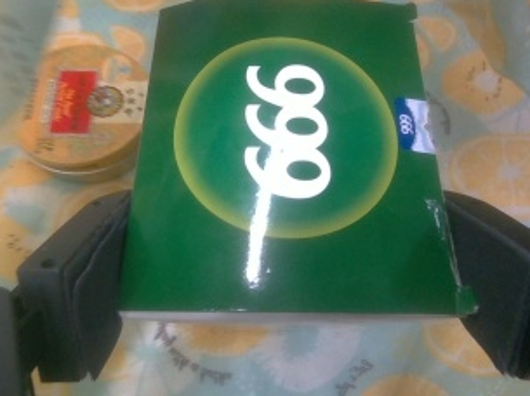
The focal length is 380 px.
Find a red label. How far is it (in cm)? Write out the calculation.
Position in the image: (80, 124)
Endpoints: (55, 99), (88, 103)
Span in pixels = √((88 − 55)² + (103 − 99)²) = 33 px
True span ≈ 1.7 cm
Depth = focal length × true span / span in pixels = 380 × 1.7 / 33 = 19.6 cm
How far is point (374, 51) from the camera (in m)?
0.088
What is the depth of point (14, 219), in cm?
17.1
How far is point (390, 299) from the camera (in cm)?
6.8
